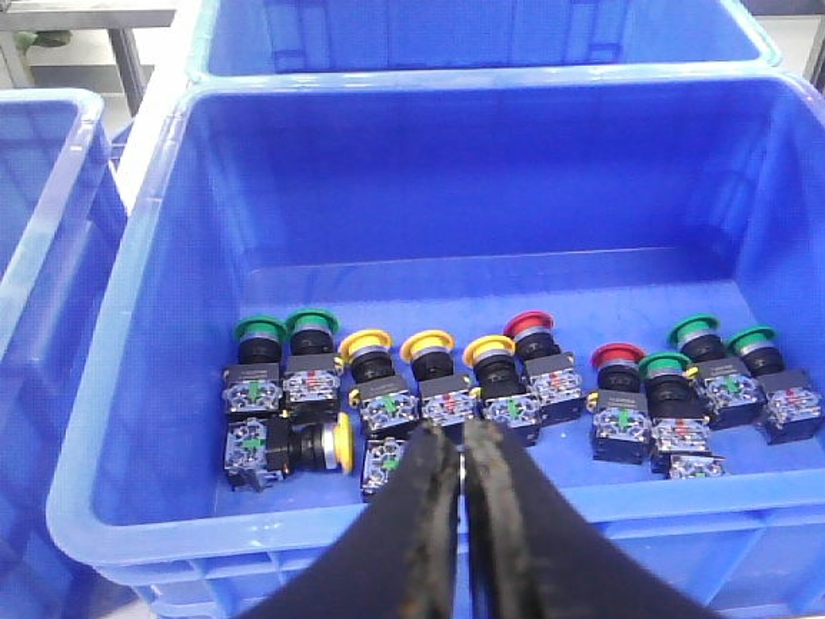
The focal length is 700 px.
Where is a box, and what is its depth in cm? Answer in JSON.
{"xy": [252, 36], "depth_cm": 64.9}
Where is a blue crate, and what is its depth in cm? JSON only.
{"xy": [62, 213], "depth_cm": 37.7}
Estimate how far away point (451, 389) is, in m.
0.469
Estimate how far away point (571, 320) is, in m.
0.550
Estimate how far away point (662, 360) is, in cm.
48.7
